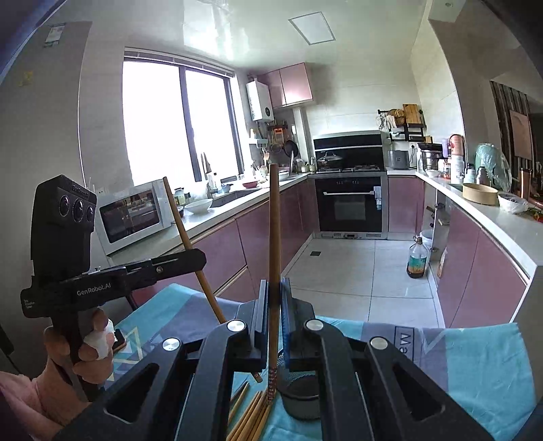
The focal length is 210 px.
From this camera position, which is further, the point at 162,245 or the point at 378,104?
the point at 378,104

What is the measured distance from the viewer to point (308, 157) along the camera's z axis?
2.645m

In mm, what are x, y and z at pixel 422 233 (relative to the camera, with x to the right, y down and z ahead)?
(1362, -13, 1553)

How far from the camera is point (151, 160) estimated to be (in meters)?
1.305

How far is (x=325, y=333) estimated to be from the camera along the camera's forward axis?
0.073 metres

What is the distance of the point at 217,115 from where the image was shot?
1.951 m

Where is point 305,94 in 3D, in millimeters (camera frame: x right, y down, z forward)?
(409, -1742, 2149)

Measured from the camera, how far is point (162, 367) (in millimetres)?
52

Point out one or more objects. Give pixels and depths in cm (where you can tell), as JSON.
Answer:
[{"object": "oil bottle", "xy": [416, 260], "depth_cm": 136.6}, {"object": "mesh holder", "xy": [300, 402]}, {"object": "teal tablecloth", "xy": [475, 366]}, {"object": "phone", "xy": [119, 338], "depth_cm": 35.5}]

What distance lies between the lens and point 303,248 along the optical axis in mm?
2298

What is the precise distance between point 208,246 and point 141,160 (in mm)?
895

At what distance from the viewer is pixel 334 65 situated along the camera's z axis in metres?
1.998

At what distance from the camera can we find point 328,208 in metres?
2.322

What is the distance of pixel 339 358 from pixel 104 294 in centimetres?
16.6

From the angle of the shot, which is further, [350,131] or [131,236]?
[350,131]

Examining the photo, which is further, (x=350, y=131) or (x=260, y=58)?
(x=350, y=131)

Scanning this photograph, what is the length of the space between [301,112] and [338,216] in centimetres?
149.7

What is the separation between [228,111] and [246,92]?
1.165 ft
